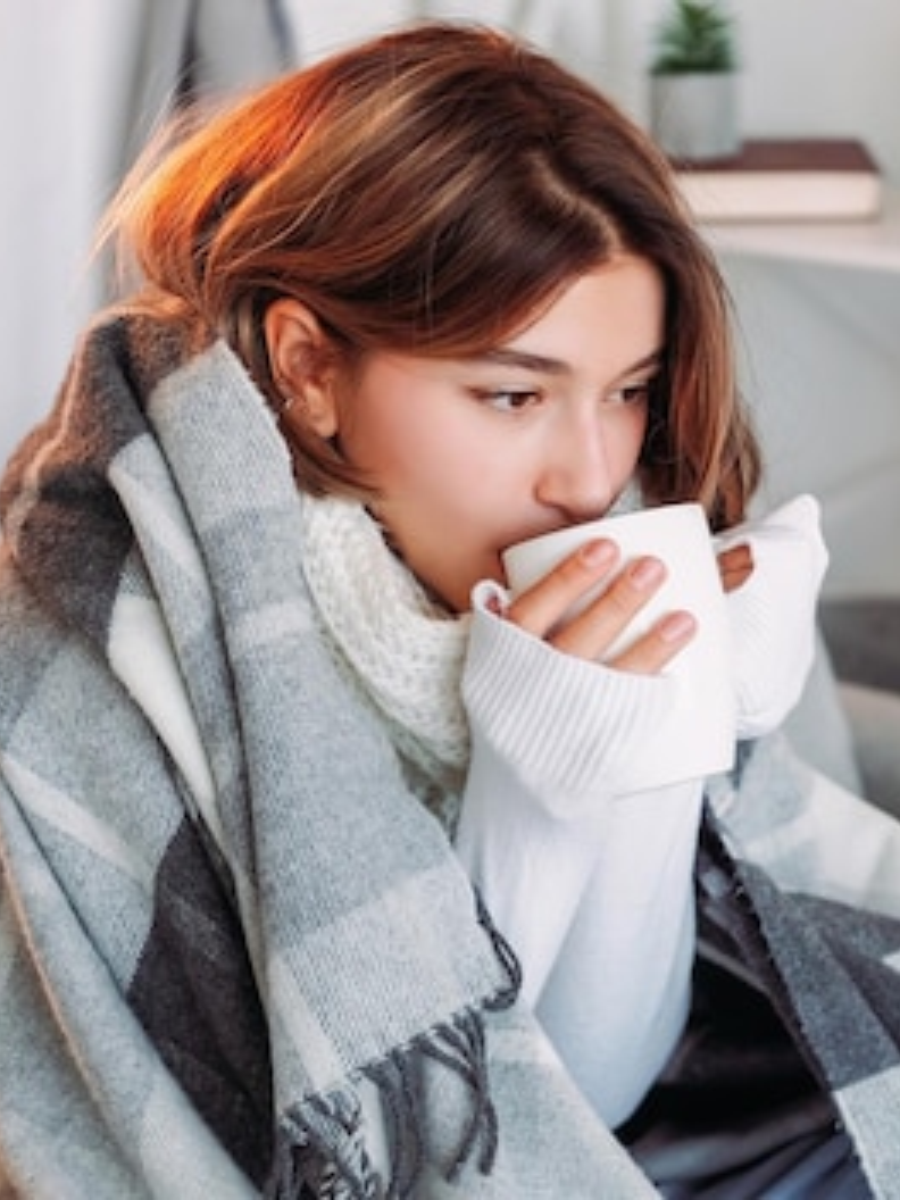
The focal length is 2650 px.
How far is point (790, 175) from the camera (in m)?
1.982
